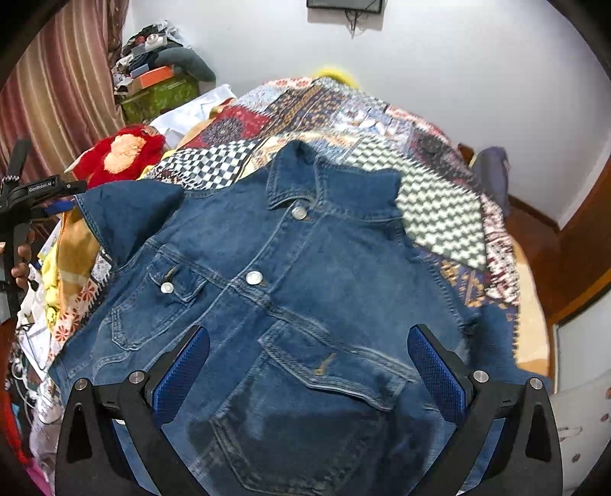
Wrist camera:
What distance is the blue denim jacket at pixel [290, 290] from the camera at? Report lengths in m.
That's 0.248 m.
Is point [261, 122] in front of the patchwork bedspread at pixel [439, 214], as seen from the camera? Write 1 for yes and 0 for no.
0
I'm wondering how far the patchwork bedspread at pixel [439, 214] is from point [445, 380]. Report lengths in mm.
It's about 346 mm.
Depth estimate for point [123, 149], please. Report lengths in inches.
Around 18.2 in.
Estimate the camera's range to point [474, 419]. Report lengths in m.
Looks like 0.042 m.
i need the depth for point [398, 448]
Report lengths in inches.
Maybe 5.1 in.
